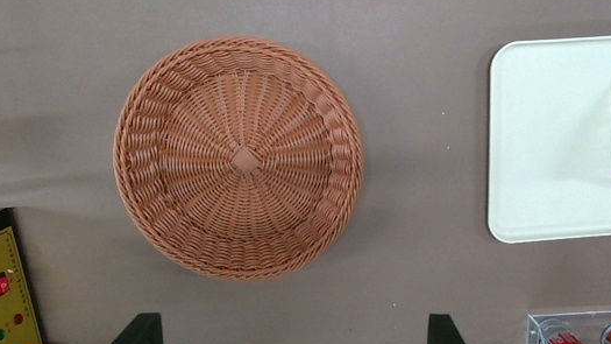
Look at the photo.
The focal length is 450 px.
- the basket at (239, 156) left/right from fingers: Left 10.4 cm.
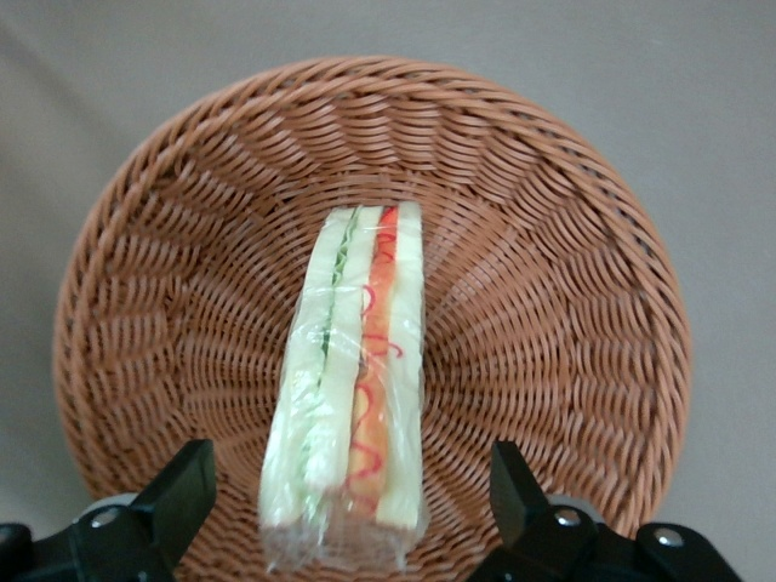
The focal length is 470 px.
- the basket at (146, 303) left/right from fingers: Left 11.4 cm.
